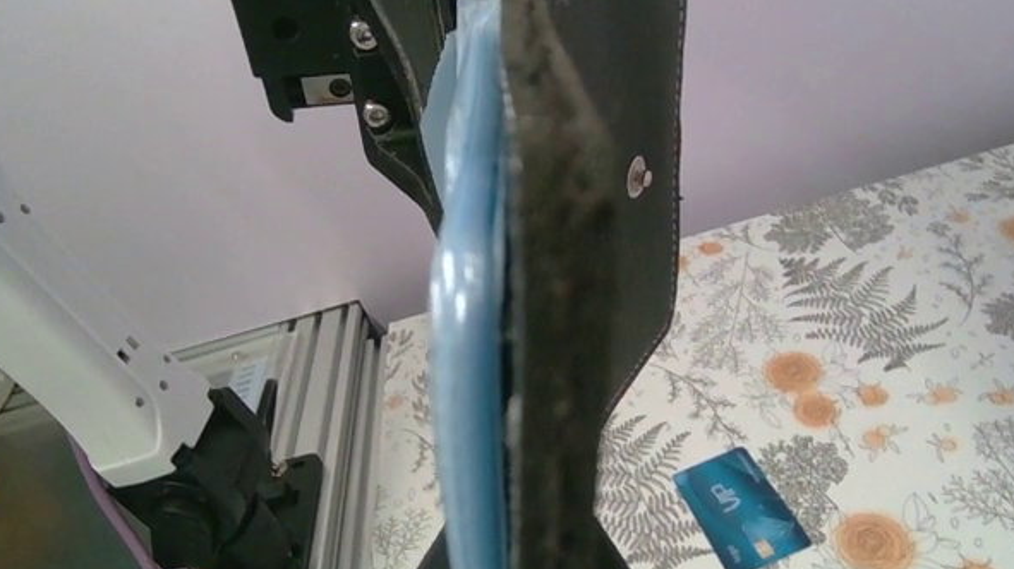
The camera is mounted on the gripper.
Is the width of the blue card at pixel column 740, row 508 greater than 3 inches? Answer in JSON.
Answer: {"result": false}
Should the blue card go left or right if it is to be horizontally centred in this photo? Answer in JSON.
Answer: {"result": "left"}
